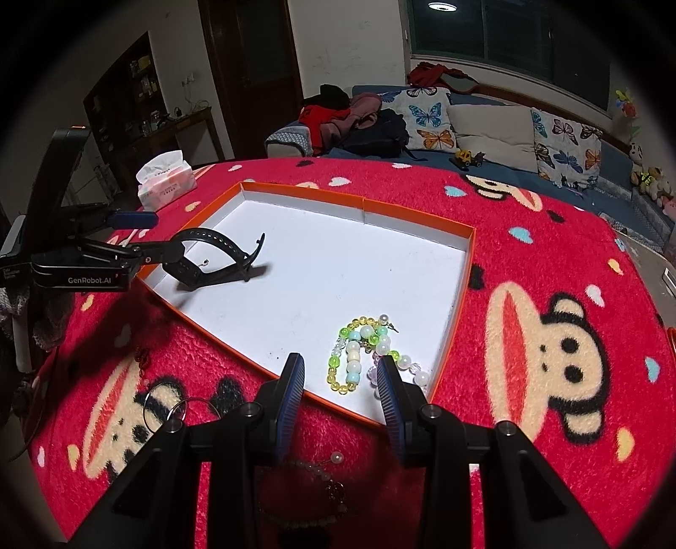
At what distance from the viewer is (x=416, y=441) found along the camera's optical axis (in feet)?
0.219

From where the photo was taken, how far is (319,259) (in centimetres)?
24.2

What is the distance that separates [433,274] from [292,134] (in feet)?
4.083

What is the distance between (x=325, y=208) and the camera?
283 millimetres

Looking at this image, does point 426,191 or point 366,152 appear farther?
point 366,152

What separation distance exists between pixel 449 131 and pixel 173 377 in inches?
67.88

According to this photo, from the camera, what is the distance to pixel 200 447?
0.059 metres

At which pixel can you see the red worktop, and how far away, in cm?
(528,237), 23.8 cm

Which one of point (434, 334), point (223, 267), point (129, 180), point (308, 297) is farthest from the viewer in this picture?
point (129, 180)

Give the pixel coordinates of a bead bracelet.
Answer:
(352,356)

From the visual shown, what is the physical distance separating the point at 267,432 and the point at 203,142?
9.708 ft

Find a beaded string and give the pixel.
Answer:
(313, 486)

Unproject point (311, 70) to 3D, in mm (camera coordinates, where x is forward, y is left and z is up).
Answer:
(1413, 212, 1663)

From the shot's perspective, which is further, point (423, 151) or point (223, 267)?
point (423, 151)

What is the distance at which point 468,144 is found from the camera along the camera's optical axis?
4.036 ft

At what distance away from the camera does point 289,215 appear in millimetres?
297

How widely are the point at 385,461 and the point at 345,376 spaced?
6.3cm

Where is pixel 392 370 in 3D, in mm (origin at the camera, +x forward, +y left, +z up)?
(107, -23, -34)

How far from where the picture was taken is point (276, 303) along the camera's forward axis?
0.213m

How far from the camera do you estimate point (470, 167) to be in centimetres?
111.9
